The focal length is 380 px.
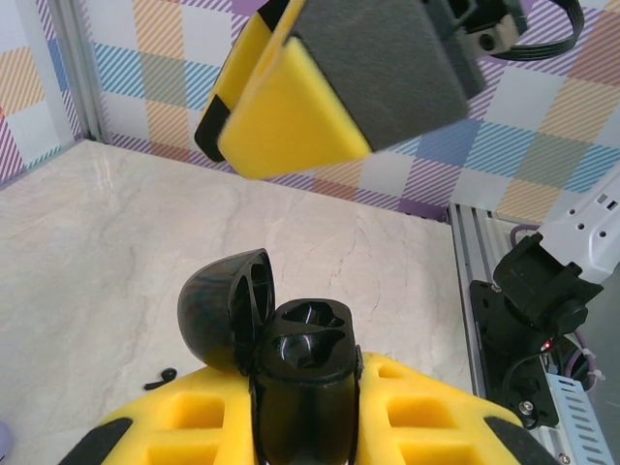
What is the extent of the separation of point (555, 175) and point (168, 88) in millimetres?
719

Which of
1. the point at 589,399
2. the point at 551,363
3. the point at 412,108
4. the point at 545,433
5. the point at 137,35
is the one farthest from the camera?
the point at 137,35

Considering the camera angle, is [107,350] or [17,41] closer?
[107,350]

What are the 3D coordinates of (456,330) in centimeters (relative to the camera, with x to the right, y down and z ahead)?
(19.4, 12.3, 48.1)

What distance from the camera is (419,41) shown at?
97mm

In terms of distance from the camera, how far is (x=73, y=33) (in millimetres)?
659

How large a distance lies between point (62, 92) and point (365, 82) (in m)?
0.802

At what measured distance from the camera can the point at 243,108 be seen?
0.100 metres

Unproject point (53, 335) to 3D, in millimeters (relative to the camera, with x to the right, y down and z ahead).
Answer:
(-269, 109, 404)

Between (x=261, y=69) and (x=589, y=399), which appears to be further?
(x=589, y=399)

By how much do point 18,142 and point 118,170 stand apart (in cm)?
16.3

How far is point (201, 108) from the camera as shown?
0.726m

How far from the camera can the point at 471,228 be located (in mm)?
665

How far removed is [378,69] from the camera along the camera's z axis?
9.6 cm

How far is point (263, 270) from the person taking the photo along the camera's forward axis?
99mm

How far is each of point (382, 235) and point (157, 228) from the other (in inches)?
13.69

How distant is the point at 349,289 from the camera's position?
515 mm
